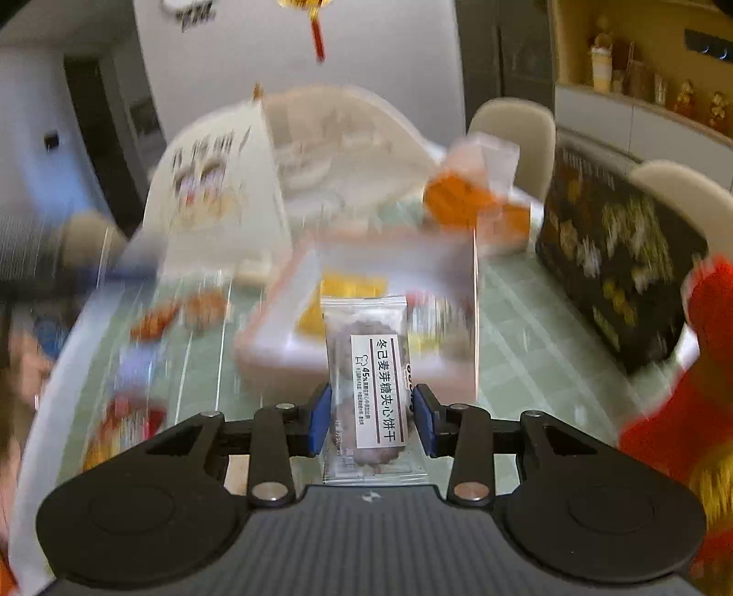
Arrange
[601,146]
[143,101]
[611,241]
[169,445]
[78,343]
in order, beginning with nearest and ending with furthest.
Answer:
[169,445], [611,241], [78,343], [601,146], [143,101]

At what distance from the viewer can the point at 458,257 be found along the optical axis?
0.376 metres

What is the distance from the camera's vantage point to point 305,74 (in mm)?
1541

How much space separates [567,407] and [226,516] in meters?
0.287

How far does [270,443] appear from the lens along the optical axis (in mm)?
75

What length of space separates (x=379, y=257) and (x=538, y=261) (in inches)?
8.37

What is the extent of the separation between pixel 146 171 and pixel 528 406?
439.1 cm

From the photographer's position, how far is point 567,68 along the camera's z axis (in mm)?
948

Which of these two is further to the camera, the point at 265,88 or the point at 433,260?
the point at 265,88

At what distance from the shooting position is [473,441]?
0.075 meters

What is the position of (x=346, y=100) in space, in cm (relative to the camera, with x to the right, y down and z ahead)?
(-4.9, -41.7, 58.6)

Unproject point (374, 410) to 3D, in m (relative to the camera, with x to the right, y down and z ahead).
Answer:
(0.001, 0.039, 0.131)

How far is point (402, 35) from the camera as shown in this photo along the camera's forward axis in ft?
4.856

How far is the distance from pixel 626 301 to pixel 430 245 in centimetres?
22.2

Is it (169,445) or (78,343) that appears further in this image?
(78,343)

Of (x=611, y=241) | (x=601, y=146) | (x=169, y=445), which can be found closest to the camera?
(x=169, y=445)

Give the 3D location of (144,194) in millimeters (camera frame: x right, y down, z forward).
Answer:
(-2708, -1391, 3260)

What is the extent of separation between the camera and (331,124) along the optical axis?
620mm

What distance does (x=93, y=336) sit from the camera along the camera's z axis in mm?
427

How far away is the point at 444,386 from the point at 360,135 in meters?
0.571

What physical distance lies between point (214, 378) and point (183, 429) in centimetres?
28.7

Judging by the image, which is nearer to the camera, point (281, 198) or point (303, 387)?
point (303, 387)

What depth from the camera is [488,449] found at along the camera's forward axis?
0.070 m
